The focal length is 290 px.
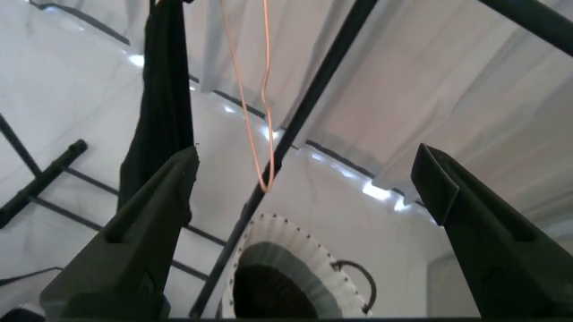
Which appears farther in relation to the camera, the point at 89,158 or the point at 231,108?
the point at 231,108

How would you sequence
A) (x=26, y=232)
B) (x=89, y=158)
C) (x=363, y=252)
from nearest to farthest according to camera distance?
(x=26, y=232)
(x=89, y=158)
(x=363, y=252)

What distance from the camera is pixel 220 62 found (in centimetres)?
138.8

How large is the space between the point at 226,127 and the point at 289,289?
81.9cm

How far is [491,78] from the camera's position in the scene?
39.56 inches

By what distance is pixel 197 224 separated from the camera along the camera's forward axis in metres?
1.148

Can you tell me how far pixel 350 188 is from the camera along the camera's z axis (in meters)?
1.505

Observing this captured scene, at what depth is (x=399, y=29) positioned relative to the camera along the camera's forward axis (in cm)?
100.3

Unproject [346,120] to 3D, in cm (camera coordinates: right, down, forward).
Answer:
(29.8, -20.3, 138.4)

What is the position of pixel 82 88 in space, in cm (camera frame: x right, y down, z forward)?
(-91.0, -33.9, 129.8)

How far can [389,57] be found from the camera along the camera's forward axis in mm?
1089

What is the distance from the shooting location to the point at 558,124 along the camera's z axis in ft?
3.490

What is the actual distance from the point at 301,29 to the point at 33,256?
48.05 inches

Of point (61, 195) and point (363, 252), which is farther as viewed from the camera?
point (363, 252)

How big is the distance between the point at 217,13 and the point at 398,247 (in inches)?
53.57

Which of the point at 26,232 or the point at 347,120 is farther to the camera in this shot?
the point at 347,120

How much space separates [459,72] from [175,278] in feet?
4.124

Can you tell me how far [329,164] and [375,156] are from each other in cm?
23.4

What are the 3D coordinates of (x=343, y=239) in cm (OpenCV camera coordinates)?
(27.2, 35.2, 134.2)

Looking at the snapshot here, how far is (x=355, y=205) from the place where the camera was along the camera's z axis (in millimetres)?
1462

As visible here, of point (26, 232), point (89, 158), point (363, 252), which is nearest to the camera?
point (26, 232)

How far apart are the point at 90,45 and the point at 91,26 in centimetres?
12.5

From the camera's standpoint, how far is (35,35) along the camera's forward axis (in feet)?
4.450
